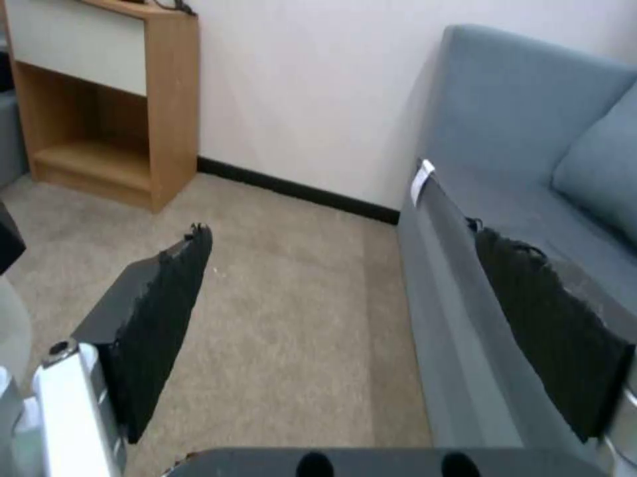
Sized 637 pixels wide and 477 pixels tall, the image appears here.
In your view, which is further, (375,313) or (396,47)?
(396,47)

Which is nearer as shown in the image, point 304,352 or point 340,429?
point 340,429

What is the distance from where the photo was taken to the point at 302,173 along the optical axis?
4.251ft

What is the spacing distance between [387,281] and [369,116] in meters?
0.48

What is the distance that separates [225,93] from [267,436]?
0.97 m

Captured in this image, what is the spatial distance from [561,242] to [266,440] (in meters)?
0.63

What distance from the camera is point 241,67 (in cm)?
118.8

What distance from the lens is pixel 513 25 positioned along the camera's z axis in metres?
1.06

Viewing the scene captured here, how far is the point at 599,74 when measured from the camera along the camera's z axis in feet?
3.11

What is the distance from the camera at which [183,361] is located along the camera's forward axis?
66.2 cm

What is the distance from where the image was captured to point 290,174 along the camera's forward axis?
1.30 metres

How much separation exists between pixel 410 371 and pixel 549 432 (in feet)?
1.42

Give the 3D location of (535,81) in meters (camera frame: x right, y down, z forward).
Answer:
(0.656, -0.364, 0.977)

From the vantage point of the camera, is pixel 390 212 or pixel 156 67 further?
pixel 390 212

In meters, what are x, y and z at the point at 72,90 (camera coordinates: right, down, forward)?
(-0.848, -0.388, 1.104)

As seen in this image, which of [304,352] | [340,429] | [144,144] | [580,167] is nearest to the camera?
[340,429]

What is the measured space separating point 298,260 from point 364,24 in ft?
2.13

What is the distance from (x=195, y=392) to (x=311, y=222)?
2.217 feet

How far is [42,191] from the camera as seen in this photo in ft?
3.24

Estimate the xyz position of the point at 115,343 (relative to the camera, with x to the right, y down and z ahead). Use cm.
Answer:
(-4.5, 1.7, 7.1)

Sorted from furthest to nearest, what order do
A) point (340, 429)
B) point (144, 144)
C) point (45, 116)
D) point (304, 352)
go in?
1. point (144, 144)
2. point (45, 116)
3. point (304, 352)
4. point (340, 429)

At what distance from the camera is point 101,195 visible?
1.03 meters

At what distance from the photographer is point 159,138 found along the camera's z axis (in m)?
1.00
